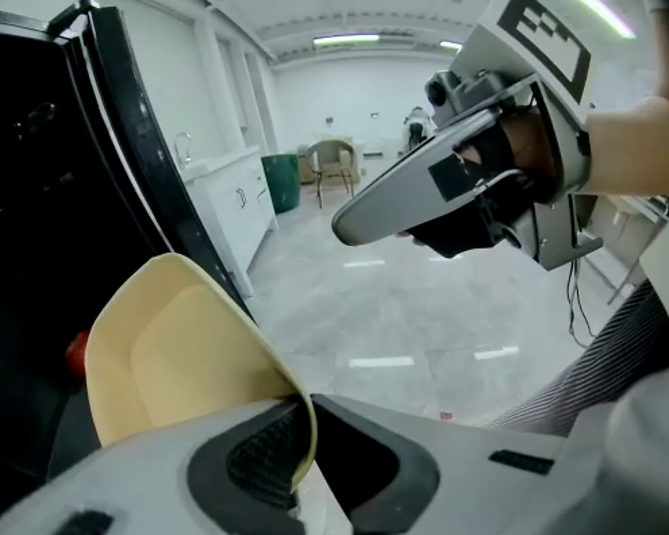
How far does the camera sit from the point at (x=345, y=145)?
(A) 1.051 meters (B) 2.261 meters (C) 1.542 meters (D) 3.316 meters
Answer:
B
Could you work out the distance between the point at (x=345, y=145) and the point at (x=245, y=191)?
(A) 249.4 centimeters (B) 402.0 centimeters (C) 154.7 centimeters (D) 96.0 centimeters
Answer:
C
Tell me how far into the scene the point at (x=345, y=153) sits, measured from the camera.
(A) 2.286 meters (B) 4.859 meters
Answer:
A
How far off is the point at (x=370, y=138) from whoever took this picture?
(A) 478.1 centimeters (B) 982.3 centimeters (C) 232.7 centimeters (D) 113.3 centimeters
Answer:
A
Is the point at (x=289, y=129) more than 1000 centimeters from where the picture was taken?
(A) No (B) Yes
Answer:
A
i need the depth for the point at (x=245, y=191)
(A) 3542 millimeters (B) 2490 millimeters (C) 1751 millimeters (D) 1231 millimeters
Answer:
D
